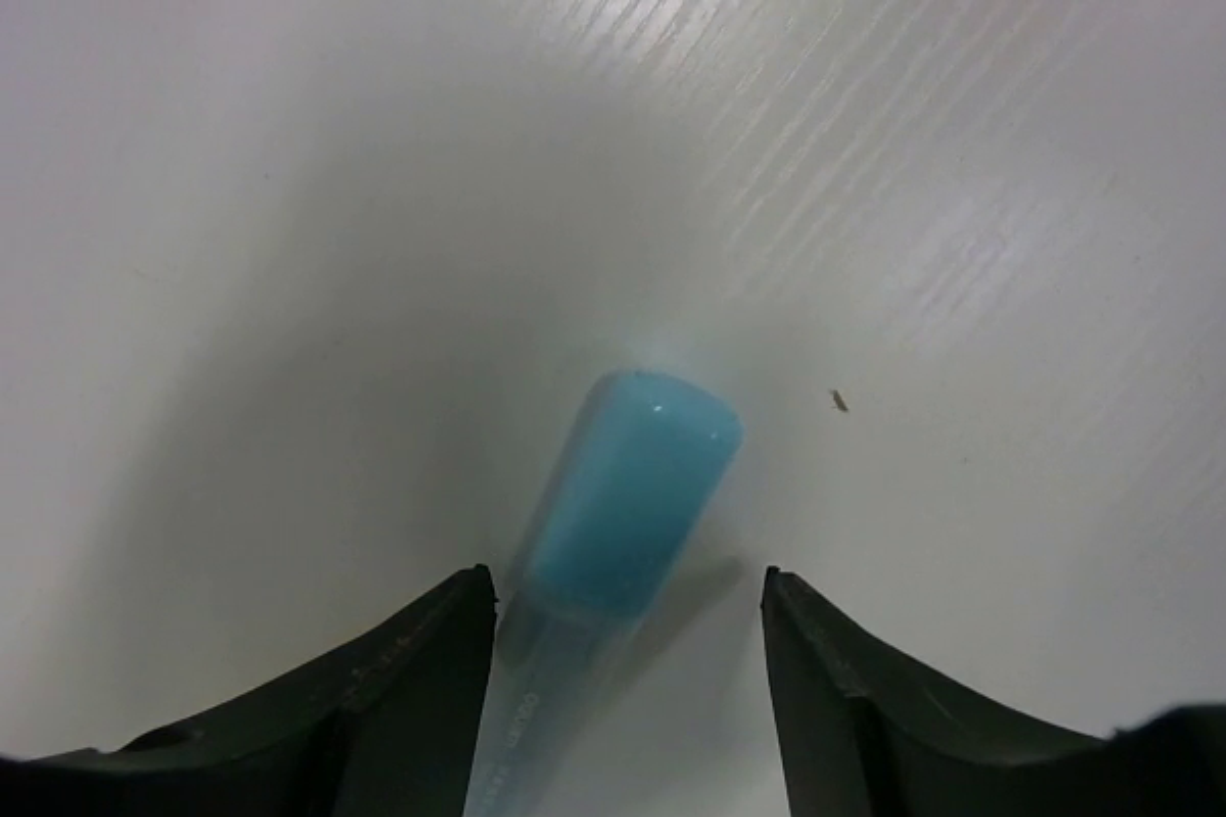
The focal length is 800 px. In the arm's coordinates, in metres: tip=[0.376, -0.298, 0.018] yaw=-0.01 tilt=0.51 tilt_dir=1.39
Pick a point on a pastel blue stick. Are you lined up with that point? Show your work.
Pastel blue stick: pixel (620, 511)
Spot straight below the gripper: (625, 590)
Error right in the picture ≈ 0.000 m
Error up in the picture ≈ 0.021 m
Picture right, in the arm's axes = (cos(yaw), sin(yaw)) = (cos(-0.01), sin(-0.01)) = (1.000, -0.010)
Picture up, in the arm's axes = (-sin(yaw), cos(yaw)) = (0.010, 1.000)
Move = error right · picture right + error up · picture up = 0.000 · (1.000, -0.010) + 0.021 · (0.010, 1.000) = (0.000, 0.021) m
Goal = tip + move = (0.376, -0.298) + (0.000, 0.021) = (0.376, -0.277) m
Distance to move = √(0.000² + 0.021²) = 0.021 m
Lined up (within 0.02 m)? 0.021 ≥ 0.02, so no
